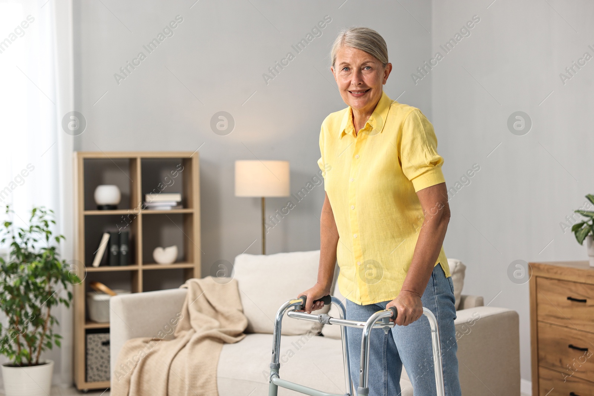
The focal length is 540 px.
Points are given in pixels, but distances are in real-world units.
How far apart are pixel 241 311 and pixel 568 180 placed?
6.44 feet

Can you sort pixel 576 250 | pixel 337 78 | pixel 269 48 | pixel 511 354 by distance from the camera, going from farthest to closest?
pixel 269 48 > pixel 576 250 > pixel 511 354 > pixel 337 78

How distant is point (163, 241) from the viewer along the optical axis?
383 cm

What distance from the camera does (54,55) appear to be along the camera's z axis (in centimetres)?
360

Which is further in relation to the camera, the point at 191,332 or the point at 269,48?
the point at 269,48

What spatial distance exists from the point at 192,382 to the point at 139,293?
0.79 m

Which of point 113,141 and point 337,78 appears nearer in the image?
point 337,78

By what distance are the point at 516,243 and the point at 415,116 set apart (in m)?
2.49

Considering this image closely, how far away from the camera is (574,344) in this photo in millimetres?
2348

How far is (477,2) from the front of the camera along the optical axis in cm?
377

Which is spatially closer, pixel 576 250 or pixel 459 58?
pixel 576 250

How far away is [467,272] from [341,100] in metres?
1.61

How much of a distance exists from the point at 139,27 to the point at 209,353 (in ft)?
8.06

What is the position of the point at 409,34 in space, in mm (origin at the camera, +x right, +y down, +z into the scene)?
(928, -1350, 4426)

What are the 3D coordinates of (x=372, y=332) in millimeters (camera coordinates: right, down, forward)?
(187, 332, 1321)

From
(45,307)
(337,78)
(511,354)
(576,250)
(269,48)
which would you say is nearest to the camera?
(337,78)

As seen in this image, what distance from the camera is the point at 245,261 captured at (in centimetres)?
314

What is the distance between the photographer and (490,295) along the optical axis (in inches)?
142

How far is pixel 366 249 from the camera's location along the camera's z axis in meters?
1.28

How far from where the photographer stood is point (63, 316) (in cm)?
351

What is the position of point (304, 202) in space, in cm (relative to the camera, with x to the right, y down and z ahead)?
(6, 4, 421)

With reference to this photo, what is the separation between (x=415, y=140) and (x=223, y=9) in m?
3.20

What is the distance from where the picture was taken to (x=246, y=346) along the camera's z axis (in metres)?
2.59
